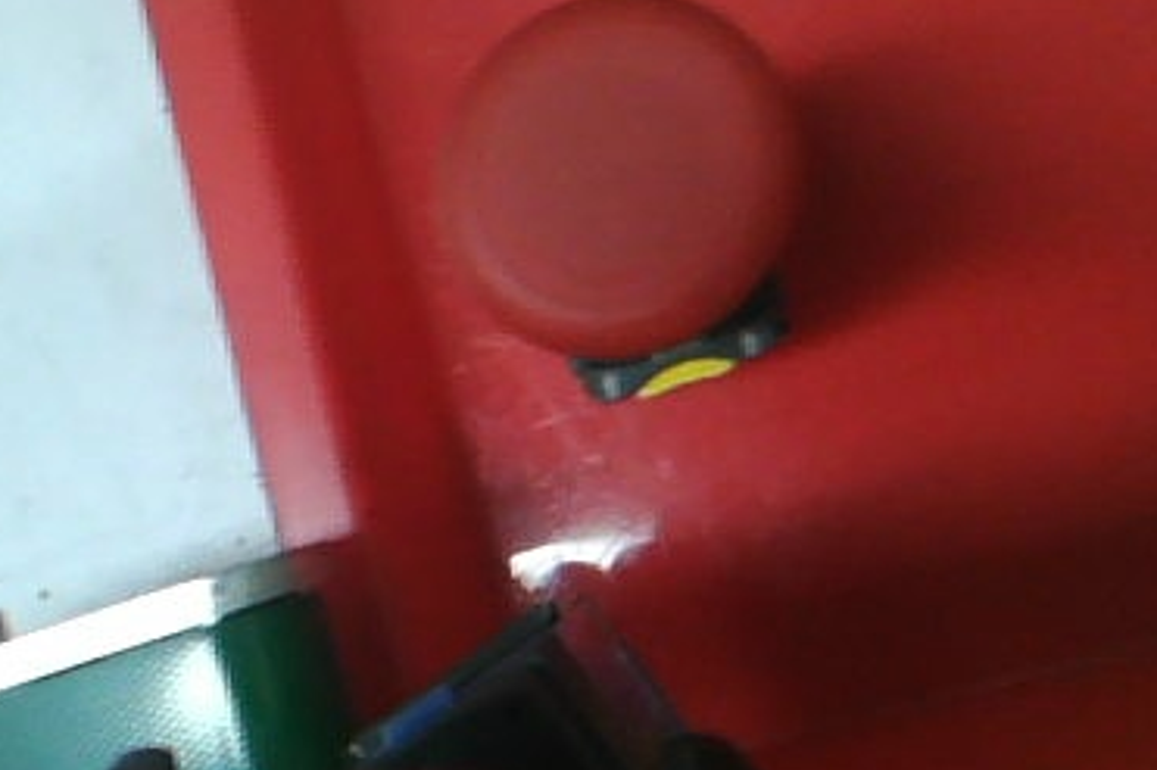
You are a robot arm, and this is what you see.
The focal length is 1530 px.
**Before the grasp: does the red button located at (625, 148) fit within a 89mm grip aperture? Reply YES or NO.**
YES.

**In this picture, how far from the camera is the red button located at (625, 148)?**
15.9cm.

